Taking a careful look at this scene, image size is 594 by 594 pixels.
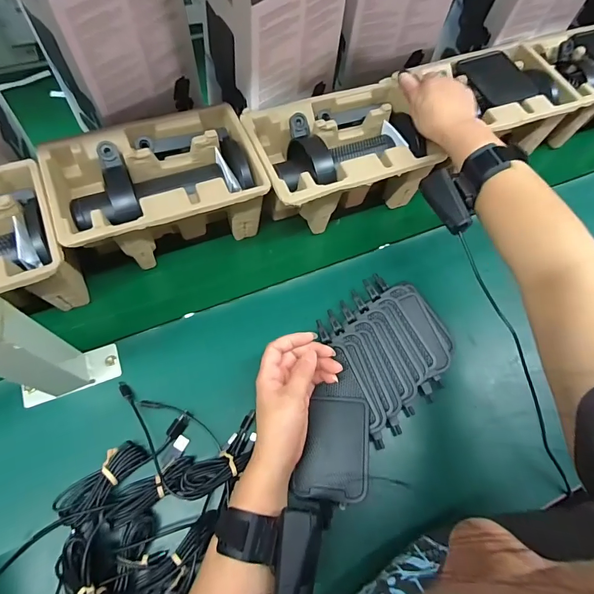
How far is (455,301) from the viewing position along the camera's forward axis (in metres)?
0.490

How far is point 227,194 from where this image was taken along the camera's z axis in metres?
0.422

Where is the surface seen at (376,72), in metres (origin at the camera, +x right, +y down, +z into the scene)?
(0.117, -0.329, 0.560)

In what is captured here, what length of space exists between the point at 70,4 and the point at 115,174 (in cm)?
15.8

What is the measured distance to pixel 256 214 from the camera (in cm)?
48.5

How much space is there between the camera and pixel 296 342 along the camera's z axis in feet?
1.334

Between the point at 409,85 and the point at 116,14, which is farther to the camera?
the point at 409,85

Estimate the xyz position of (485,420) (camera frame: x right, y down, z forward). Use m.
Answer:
(0.223, 0.146, 0.452)

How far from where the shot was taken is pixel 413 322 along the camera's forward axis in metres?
0.450

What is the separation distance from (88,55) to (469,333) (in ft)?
1.750

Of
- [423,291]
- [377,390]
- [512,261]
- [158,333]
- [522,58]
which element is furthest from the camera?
[522,58]

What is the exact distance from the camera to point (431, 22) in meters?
0.544

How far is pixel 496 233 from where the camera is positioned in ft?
1.261

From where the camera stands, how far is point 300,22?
1.380 feet

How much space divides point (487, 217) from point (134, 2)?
43.2 cm

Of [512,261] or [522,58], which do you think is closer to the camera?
[512,261]

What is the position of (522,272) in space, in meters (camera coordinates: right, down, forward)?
(0.213, -0.023, 0.361)

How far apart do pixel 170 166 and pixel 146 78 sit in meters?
0.114

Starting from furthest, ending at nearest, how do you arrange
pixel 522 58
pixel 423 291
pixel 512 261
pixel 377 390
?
pixel 522 58, pixel 423 291, pixel 377 390, pixel 512 261

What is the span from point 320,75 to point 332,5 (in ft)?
0.273

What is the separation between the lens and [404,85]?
0.494 meters

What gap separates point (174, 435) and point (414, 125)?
0.458 m
